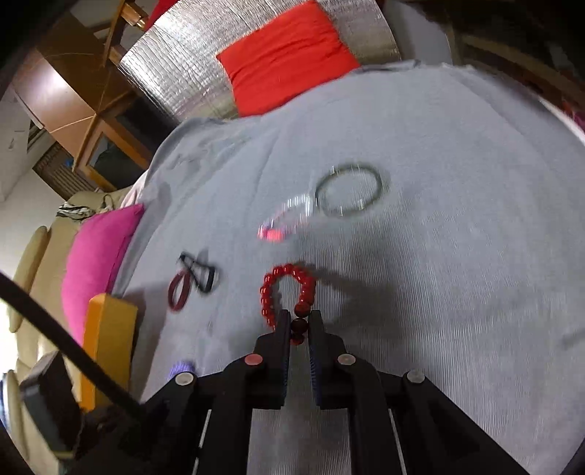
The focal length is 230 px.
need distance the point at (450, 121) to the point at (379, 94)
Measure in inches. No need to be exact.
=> 6
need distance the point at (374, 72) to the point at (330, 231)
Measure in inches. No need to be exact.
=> 17
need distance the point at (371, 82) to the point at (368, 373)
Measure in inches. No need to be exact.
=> 18
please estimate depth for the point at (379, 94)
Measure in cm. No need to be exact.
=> 27
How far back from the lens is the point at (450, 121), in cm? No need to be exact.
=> 17
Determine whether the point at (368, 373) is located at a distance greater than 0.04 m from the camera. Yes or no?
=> Yes.
